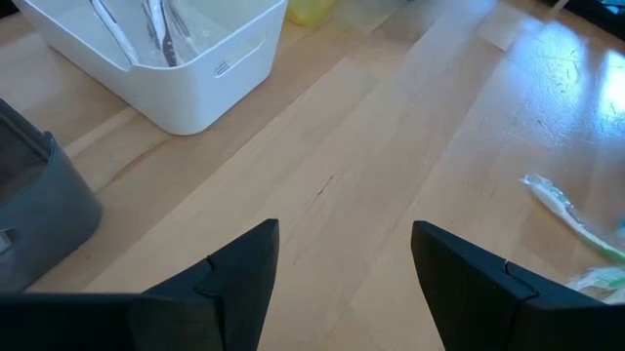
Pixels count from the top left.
Q: Let me know if the toothbrush at pixel 115,28 or the white bin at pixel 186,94 is nearer to the fingertips.
A: The white bin.
